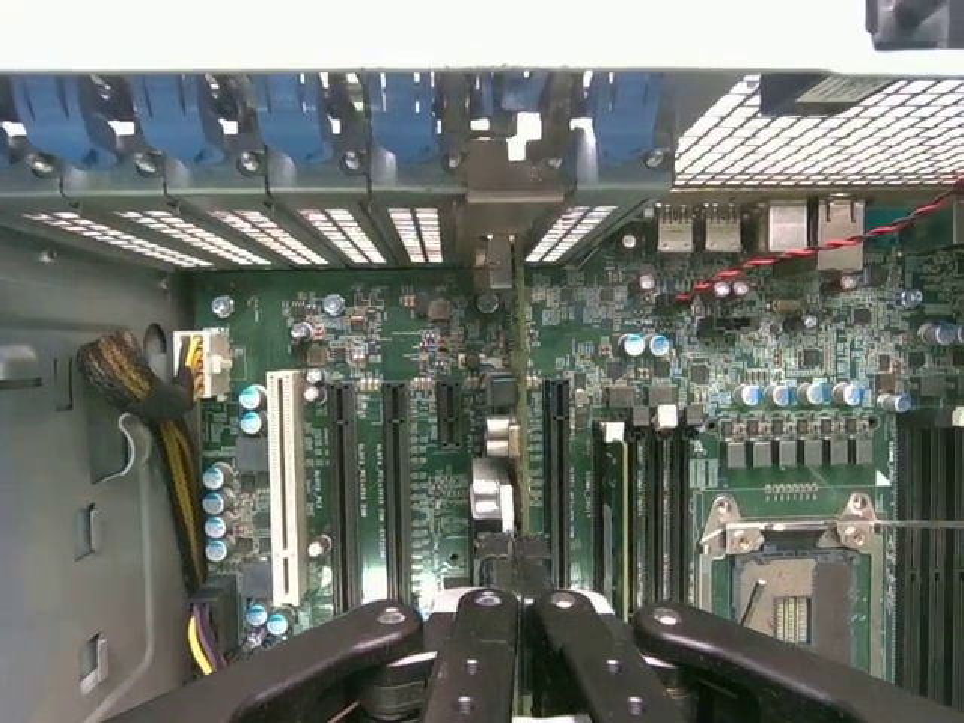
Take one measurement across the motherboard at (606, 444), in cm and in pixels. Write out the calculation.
True size ~ 27.5 cm
Edge pixels: (201, 426), (897, 457)
Size in the image = sqrt((897 - 201)**2 + (457 - 426)**2) = 697 px
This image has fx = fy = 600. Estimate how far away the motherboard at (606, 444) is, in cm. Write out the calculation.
Distance from the camera = focal length * true size / size in the image = 600 * 27.5 / 697 = 23.7 cm
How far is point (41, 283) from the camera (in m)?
0.150
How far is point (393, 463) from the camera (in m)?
0.226
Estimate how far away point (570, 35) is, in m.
0.079
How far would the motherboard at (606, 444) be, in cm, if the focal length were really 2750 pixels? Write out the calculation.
Distance from the camera = focal length * true size / size in the image = 2750 * 27.5 / 697 = 108.5 cm
